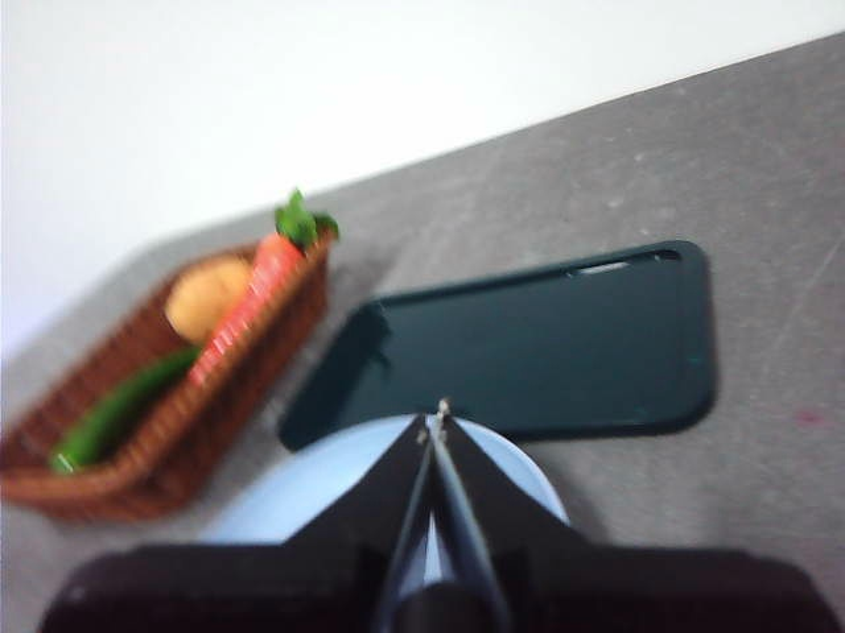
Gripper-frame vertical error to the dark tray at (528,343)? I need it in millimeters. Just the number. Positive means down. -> 76
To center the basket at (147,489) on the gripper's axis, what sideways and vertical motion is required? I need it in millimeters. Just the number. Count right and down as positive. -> (-160, 141)
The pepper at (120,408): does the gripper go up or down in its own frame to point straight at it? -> down
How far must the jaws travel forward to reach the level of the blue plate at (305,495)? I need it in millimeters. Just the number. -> 163
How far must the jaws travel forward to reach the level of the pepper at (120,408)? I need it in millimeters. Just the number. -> 284
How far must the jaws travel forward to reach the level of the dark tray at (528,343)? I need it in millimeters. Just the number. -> 228
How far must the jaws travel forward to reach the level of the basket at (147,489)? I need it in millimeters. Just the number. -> 173
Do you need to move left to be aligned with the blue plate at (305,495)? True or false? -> true
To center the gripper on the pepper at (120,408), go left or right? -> left
